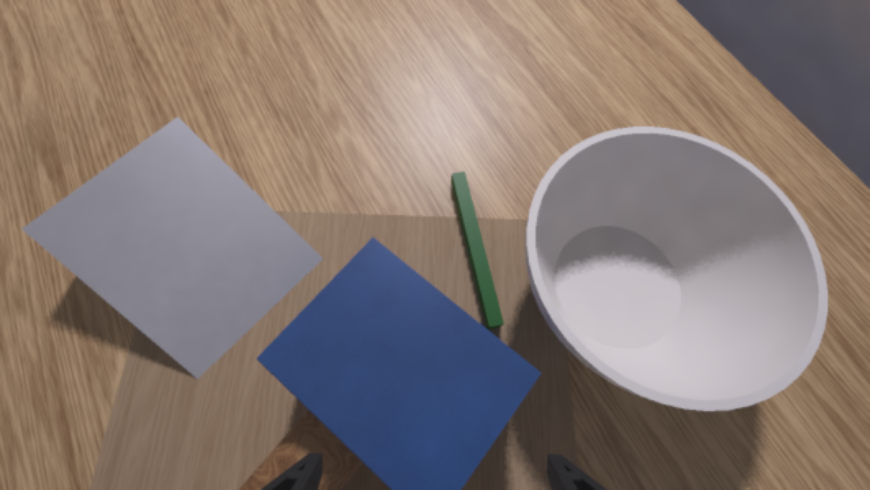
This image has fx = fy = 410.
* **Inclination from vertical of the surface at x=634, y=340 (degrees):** 89°
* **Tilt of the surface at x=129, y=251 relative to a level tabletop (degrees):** 22°
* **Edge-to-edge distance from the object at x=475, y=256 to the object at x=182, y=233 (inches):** 4 in
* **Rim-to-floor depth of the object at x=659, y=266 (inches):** 3 in
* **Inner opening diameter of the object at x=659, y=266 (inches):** 6 in
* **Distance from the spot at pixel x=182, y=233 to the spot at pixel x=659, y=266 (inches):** 13 in
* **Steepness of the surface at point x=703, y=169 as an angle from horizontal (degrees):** 74°
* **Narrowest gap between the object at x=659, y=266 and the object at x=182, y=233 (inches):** 6 in
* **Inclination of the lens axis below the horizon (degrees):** 69°
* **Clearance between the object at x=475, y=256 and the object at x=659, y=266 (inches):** 1 in
